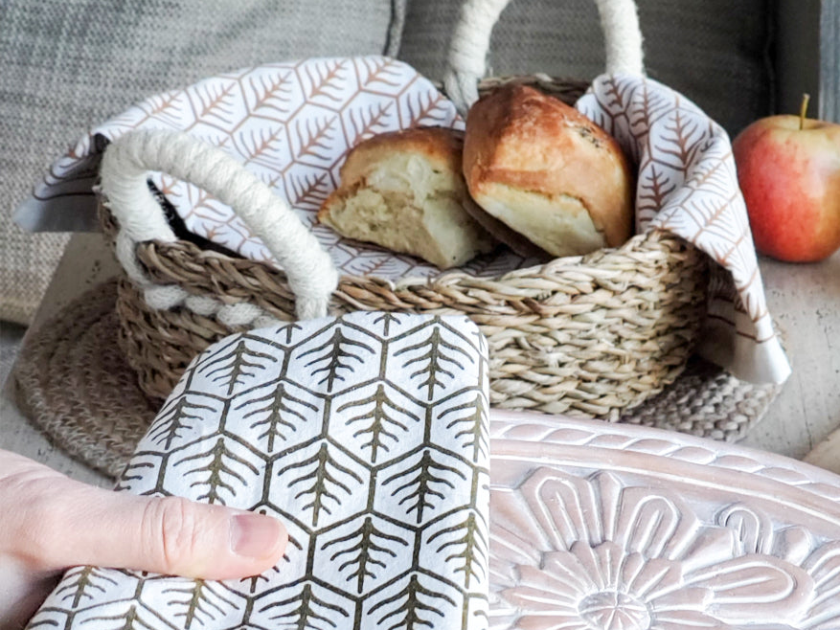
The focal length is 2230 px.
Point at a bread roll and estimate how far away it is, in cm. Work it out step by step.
Pixel: (408, 196)
Opposite edges: (344, 166), (492, 242)
Apparent span = sqrt((492 - 344)**2 + (242 - 166)**2) = 166 px
Real span ~ 8.2 cm
Distance = focal length * real span / apparent span = 2230 * 8.2 / 166 = 110.2 cm
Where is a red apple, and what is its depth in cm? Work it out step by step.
Pixel: (802, 184)
Opposite edges: (786, 117), (819, 258)
Apparent span = sqrt((819 - 786)**2 + (258 - 117)**2) = 145 px
Real span ~ 7.8 cm
Distance = focal length * real span / apparent span = 2230 * 7.8 / 145 = 120.0 cm
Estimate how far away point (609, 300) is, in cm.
101.7
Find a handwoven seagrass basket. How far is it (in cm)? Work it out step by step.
Pixel: (520, 314)
Opposite edges: (120, 291), (704, 255)
Apparent span = sqrt((704 - 120)**2 + (291 - 255)**2) = 585 px
Real span ~ 26.8 cm
Distance = focal length * real span / apparent span = 2230 * 26.8 / 585 = 102.2 cm
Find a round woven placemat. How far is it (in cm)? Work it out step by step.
Pixel: (117, 403)
Opposite edges: (12, 372), (766, 409)
Apparent span = sqrt((766 - 12)**2 + (409 - 372)**2) = 755 px
Real span ~ 37.0 cm
Distance = focal length * real span / apparent span = 2230 * 37.0 / 755 = 109.3 cm
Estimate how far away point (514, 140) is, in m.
1.064
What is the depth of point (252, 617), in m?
0.707
